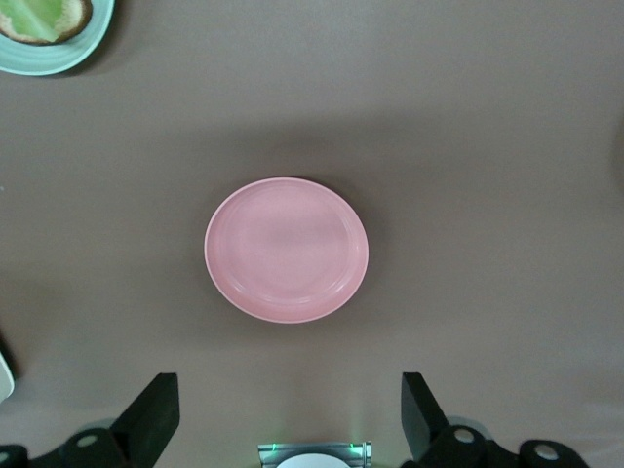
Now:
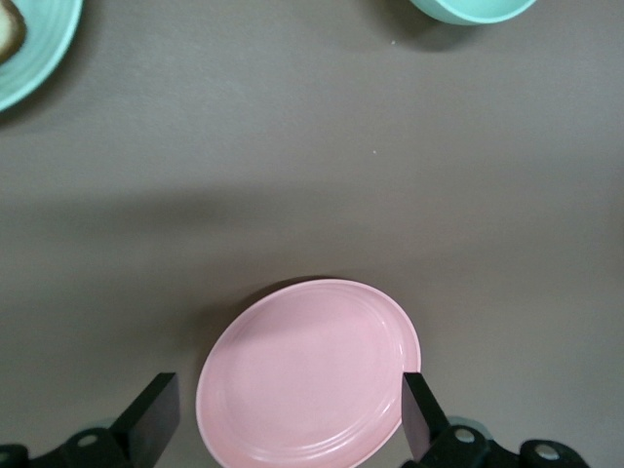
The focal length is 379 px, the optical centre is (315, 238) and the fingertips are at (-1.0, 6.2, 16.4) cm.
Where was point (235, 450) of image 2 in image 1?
[234, 288]
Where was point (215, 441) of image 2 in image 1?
[219, 277]
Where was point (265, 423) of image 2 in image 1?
[257, 276]
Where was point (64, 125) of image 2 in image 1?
[119, 67]
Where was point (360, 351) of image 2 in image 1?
[326, 241]
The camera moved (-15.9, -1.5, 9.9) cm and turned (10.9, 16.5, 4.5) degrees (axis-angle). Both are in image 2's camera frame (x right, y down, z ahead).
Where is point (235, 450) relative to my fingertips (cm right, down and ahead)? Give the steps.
Same point in image 1: (234, 288)
Lens distortion: small
With the camera's turn undone = (234, 288) rotated by (-10.9, -16.5, -4.5) degrees = (109, 387)
Shift in x = 109 − 235 = -126 px
Pixels from centre = 109 − 315 = -206 px
Depth = (focal length × move right − pixels from centre × move ahead) / shift = (379 × (-15.9) − (-206) × 9.9) / (-126) = (-6026.1 − (-2039.4)) / (-126) = -3986.7 / (-126) = 31.6 cm
Right of the camera ≈ -6.7 cm
Down from the camera ≈ 17.9 cm
From the fingertips = (right, down, depth) − fingertips = (-6.7, 17.9, 31.6) − (-1.0, 6.2, 16.4) = (-5.7, 11.7, 15.2) cm
Is that point where the fingertips would close? no
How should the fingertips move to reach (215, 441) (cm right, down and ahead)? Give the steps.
Same point in image 1: (219, 277)
Lens distortion: small
With the camera's turn undone = (219, 277) rotated by (-10.9, -16.5, -4.5) degrees = (89, 377)
Shift in x = 89 − 215 = -126 px
Pixels from centre = 89 − 315 = -226 px
Depth = (focal length × move right − pixels from centre × move ahead) / shift = (379 × (-15.9) − (-226) × 9.9) / (-126) = (-6026.1 − (-2237.4)) / (-126) = -3788.7 / (-126) = 30.1 cm
Right of the camera ≈ -8.0 cm
Down from the camera ≈ 16.3 cm
From the fingertips = (right, down, depth) − fingertips = (-8.0, 16.3, 30.1) − (-1.0, 6.2, 16.4) = (-7.0, 10.1, 13.7) cm
Is that point where the fingertips would close? no
